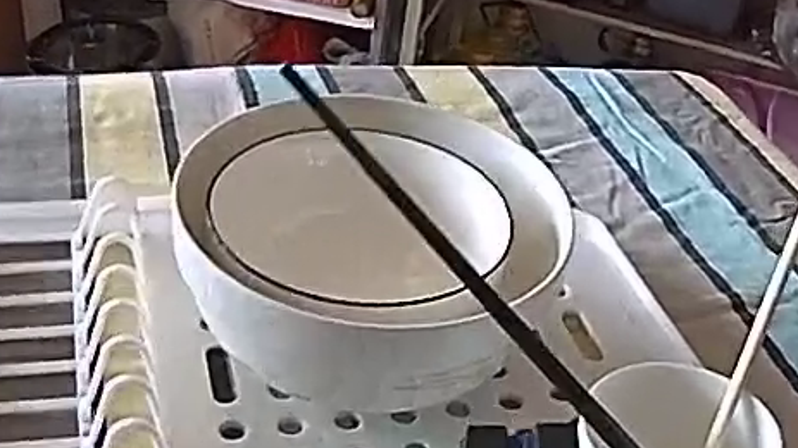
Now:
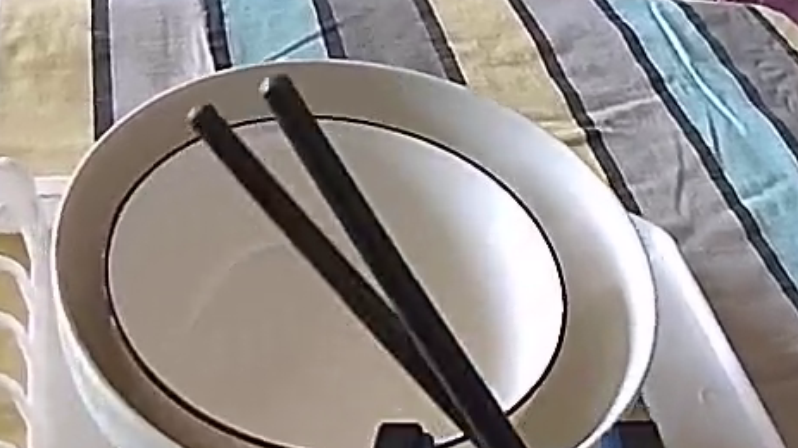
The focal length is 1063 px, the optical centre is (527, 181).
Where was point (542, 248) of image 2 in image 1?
[498, 202]
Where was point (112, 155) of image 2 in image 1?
[203, 150]
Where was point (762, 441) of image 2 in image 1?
[673, 346]
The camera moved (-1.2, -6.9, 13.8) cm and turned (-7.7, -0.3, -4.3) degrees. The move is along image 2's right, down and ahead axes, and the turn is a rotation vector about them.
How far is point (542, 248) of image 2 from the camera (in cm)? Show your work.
Match in image 1: (498, 202)
Lens distortion: small
Corrected for the turn = (498, 202) rotated by (7.7, 0.3, 4.3) degrees = (507, 57)
Shift in y = 57 − 248 = -191 px
Pixels from centre = 57 − 181 = -124 px
Depth = (focal length × move down − pixels from centre × move ahead) / shift = (1063 × (-6.9) − (-124) × 13.8) / (-191) = (-7334.7 − (-1711.2)) / (-191) = -5623.5 / (-191) = 29.4 cm
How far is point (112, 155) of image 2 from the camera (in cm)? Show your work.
Match in image 1: (203, 150)
Lens distortion: too large to triangulate
Depth by eye ≈ 26.9 cm
